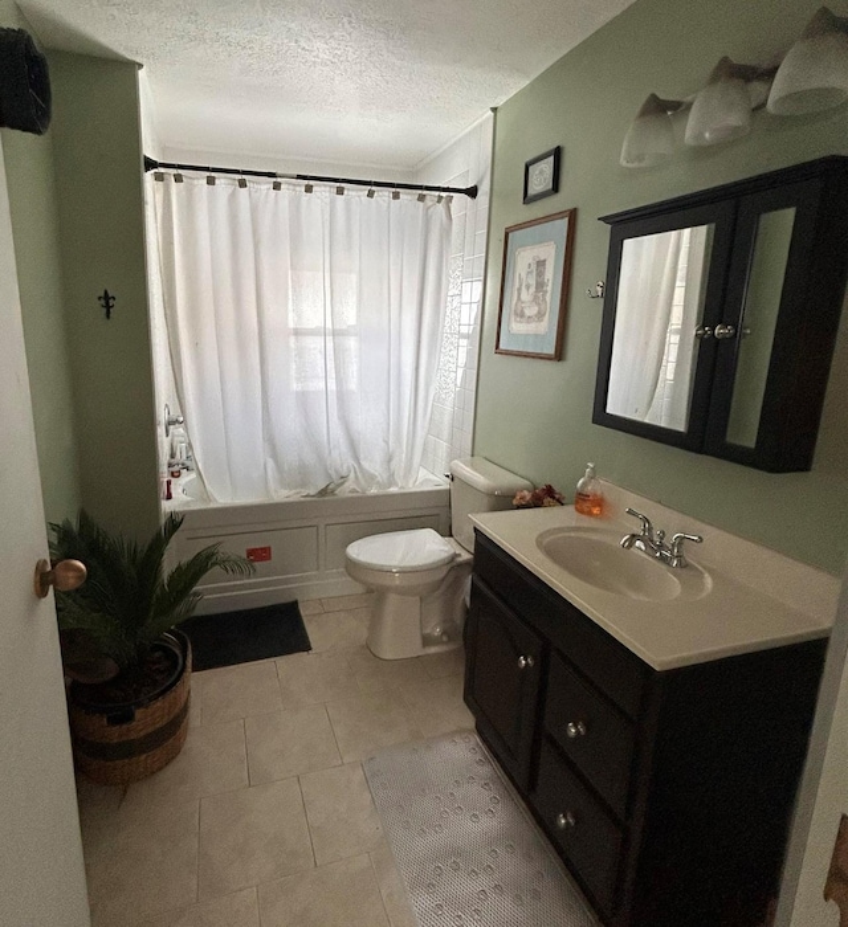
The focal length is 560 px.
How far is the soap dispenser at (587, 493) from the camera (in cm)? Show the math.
Opposite edges: (591, 462), (591, 517)
True size ~ 18.2 cm
Size in the image = 517 - 462 = 55 px
Distance from the camera = focal length * true size / size in the image = 560 * 18.2 / 55 = 185.3 cm
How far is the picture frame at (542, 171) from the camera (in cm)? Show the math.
Opposite edges: (560, 146), (524, 204)
True size ~ 26.2 cm
Size in the image = sqrt((560 - 524)**2 + (204 - 146)**2) = 68 px
Distance from the camera = focal length * true size / size in the image = 560 * 26.2 / 68 = 215.8 cm
